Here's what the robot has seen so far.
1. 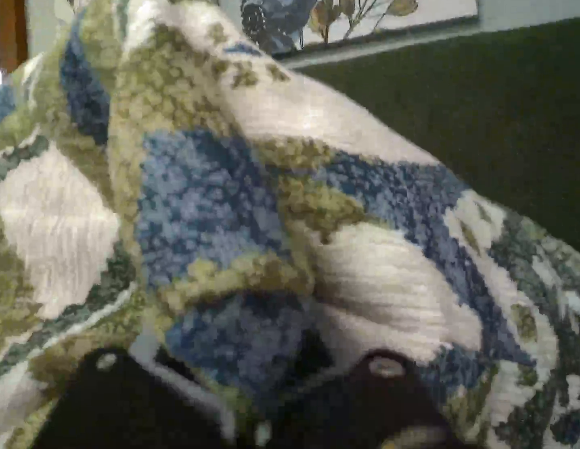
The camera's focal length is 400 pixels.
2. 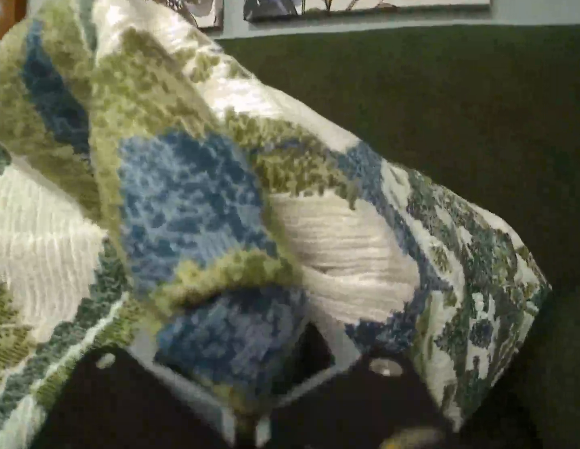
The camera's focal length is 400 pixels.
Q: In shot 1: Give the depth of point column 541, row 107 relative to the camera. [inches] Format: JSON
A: {"answer_in": 19.2}
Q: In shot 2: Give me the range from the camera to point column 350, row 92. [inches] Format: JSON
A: {"answer_in": 22.0}
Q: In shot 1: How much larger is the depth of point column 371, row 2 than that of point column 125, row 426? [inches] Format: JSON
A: {"answer_in": 32.8}
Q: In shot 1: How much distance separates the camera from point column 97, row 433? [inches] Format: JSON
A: {"answer_in": 2.5}
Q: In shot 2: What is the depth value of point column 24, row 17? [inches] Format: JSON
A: {"answer_in": 58.6}
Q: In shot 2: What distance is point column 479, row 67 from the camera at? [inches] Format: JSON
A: {"answer_in": 19.5}
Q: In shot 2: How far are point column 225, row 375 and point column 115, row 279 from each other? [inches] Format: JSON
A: {"answer_in": 1.6}
